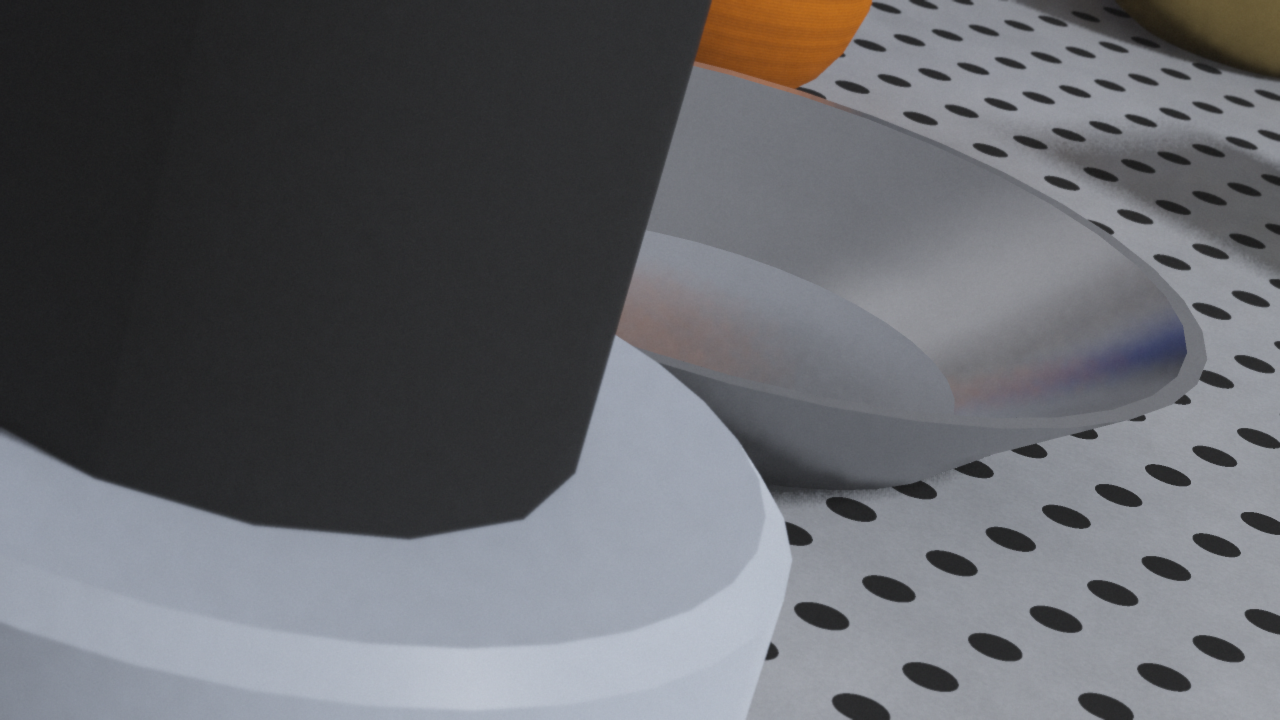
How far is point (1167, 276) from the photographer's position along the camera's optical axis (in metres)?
0.574

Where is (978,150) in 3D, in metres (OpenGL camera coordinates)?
(0.066, 0.041, -0.618)

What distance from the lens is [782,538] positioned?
33.5 centimetres

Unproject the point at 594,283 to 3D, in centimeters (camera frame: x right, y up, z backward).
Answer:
(-0.4, 0.7, -30.7)

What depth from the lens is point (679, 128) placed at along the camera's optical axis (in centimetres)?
52.0

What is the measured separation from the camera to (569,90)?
0.291m

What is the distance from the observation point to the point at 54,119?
292 mm

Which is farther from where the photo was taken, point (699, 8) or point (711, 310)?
point (711, 310)

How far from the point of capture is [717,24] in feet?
1.862

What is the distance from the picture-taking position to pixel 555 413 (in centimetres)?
31.1

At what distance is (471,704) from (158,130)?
2.31 inches

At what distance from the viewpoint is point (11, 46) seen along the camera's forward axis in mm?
297

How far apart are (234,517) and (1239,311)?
1.006ft

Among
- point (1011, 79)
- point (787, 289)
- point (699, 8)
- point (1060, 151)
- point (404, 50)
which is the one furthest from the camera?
point (1011, 79)

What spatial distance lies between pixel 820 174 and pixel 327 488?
0.232 metres

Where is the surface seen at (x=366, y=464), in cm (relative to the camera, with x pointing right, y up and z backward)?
(-2.6, -1.0, -29.8)

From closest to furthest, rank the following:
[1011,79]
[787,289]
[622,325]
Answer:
[622,325] < [787,289] < [1011,79]

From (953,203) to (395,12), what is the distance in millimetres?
244

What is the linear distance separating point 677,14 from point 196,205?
49mm

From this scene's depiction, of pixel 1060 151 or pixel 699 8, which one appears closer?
pixel 699 8

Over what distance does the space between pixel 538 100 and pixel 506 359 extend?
1.07 inches

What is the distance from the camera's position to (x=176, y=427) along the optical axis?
11.60 inches
